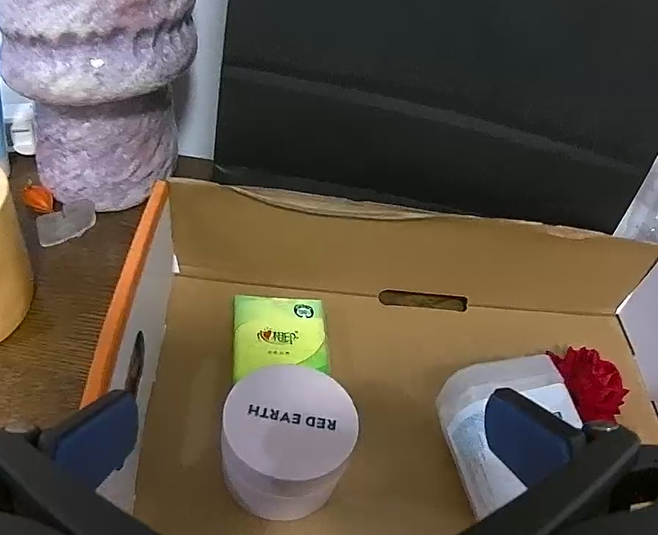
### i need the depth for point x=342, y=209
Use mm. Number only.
292

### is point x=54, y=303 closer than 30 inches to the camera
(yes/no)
yes

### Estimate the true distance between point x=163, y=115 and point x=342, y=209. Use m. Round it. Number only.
0.15

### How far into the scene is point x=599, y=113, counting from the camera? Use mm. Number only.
263

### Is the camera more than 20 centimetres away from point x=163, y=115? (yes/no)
yes

